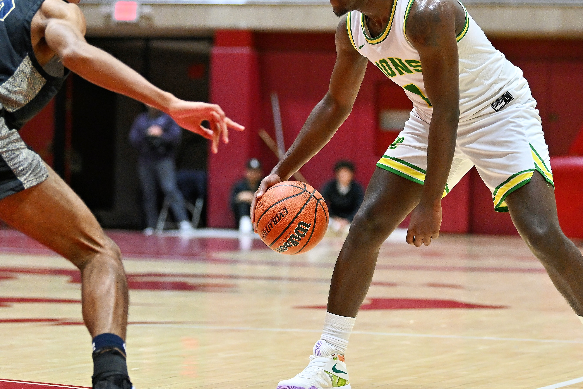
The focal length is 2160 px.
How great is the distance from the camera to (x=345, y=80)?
8.72 meters

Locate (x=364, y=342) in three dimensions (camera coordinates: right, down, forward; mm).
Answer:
(372, 752, 10967)

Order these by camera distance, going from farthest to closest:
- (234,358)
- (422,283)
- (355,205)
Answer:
1. (355,205)
2. (422,283)
3. (234,358)

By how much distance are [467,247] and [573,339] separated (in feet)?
52.9

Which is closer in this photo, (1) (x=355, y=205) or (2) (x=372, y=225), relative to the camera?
(2) (x=372, y=225)

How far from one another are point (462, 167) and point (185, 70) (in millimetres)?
25793

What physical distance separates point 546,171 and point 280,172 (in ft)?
3.74

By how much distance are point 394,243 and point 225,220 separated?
189 inches

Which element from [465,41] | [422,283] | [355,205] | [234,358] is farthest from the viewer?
[355,205]

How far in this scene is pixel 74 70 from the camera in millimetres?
6263

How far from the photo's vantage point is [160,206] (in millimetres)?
35481

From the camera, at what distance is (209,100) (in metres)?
34.2

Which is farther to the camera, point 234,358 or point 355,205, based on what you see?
point 355,205

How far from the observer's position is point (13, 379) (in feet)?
27.6

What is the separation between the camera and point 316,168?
33942 millimetres

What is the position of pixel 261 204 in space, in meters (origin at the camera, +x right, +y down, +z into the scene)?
(-0.12, 0.04, 8.59)

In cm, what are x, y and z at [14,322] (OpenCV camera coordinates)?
(-152, 70, 1181)

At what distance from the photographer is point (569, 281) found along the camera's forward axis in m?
7.96

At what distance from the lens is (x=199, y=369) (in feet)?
30.0

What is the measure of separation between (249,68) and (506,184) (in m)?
24.9

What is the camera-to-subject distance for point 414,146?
27.6 feet

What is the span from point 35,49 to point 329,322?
2.08m

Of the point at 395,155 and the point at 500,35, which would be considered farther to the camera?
the point at 500,35
